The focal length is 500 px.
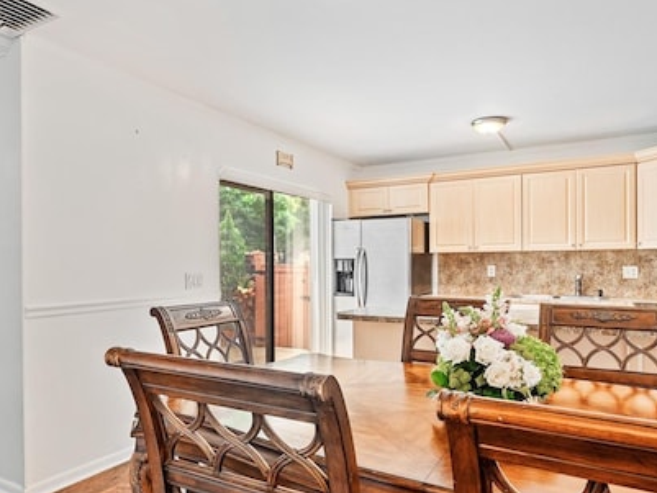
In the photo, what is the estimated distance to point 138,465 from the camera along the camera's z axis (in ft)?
4.05

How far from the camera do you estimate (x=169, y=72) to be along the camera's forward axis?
10.2ft

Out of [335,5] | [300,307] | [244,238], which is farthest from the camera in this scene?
[300,307]

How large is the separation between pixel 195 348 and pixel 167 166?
1.86 m

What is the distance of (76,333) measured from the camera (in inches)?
109

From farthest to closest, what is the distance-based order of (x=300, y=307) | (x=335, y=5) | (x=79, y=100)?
(x=300, y=307), (x=79, y=100), (x=335, y=5)

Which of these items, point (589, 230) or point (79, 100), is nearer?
point (79, 100)

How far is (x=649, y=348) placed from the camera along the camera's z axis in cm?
194

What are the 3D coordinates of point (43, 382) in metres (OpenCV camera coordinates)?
(-1.52, 0.72, 2.56)

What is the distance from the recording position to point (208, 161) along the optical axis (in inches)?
148

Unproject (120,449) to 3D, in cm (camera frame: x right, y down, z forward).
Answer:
(-129, 126, 299)

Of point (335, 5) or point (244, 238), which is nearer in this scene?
point (335, 5)

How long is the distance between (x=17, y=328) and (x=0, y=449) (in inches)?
26.3

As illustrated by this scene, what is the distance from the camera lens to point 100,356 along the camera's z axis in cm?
290

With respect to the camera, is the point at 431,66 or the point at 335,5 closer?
the point at 335,5

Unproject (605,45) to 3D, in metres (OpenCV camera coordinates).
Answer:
(1.50, -1.09, 2.90)

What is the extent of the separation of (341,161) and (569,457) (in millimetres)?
5208

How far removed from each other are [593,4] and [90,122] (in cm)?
265

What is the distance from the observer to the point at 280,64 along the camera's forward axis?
303 cm

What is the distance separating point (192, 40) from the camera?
268 centimetres

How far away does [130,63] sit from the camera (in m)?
2.96

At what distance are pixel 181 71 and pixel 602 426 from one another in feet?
10.0

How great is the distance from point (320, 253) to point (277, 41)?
303 cm
